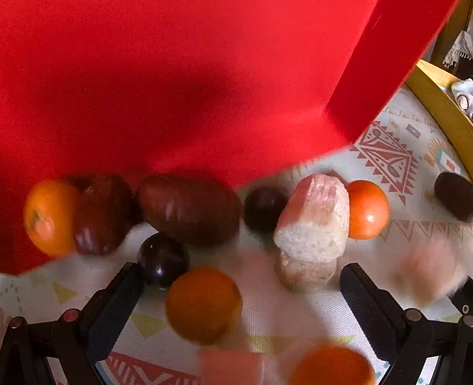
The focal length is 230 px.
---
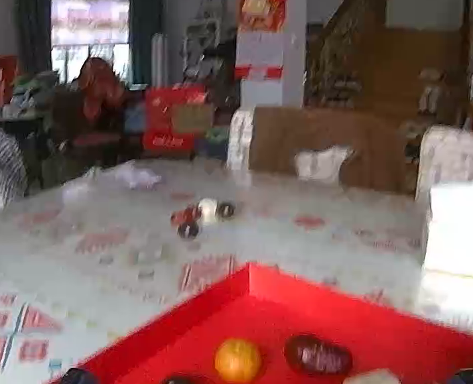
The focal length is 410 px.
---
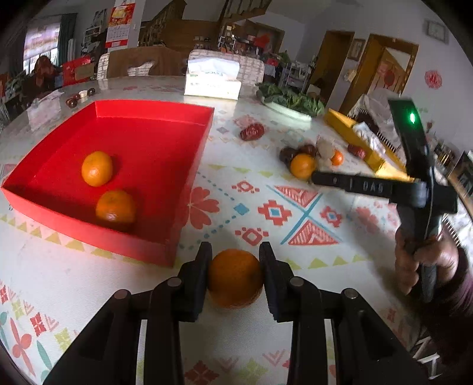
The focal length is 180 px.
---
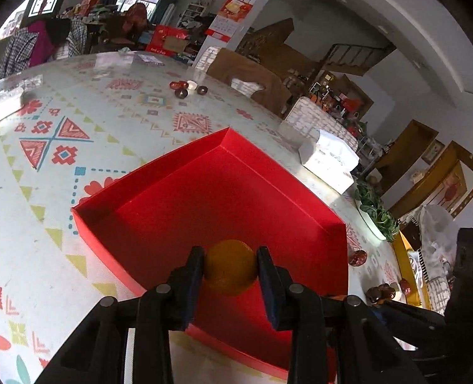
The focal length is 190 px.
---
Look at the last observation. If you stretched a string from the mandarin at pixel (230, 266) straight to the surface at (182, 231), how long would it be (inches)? about 2.7 inches
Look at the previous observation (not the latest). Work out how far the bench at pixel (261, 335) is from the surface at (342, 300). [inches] about 2.7 inches
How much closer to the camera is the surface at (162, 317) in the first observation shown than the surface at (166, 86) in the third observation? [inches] 13.0 inches
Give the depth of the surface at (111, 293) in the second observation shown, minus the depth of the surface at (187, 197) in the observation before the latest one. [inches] 10.0 inches
